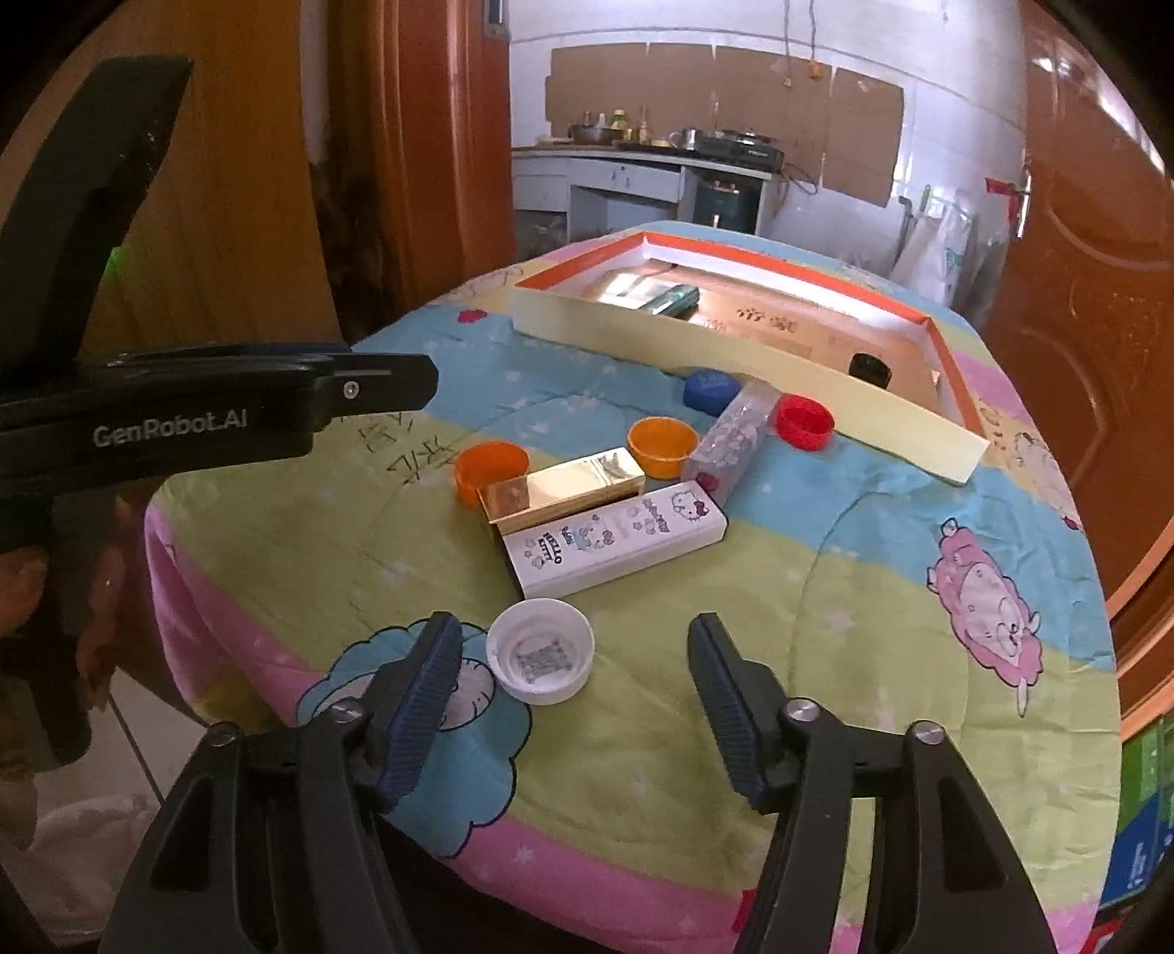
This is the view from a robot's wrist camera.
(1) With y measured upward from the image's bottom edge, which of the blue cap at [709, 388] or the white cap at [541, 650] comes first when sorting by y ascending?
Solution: the white cap
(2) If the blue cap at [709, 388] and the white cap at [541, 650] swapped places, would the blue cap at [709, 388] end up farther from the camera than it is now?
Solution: no
